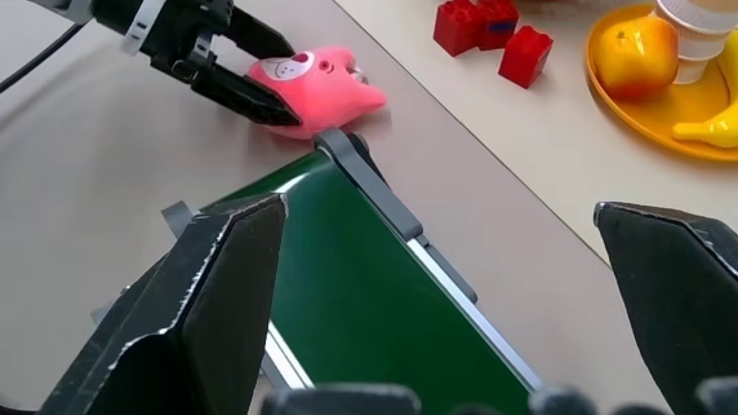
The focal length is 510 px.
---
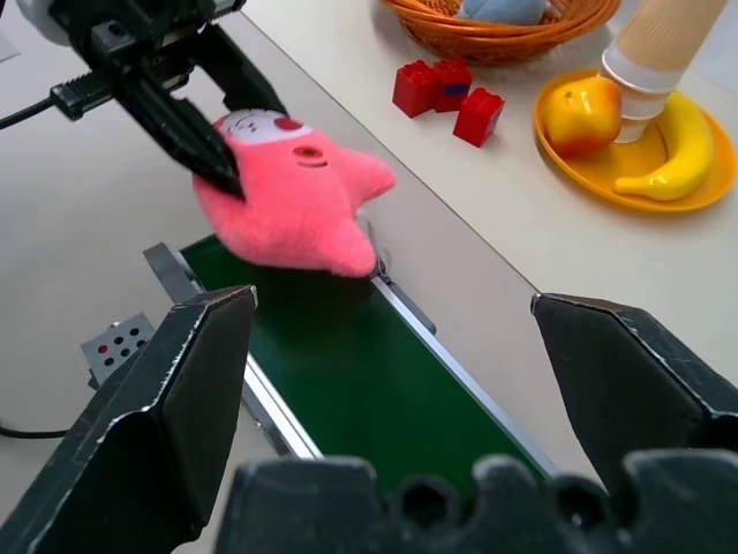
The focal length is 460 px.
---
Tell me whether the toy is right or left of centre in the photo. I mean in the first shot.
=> right
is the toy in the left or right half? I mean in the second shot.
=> right
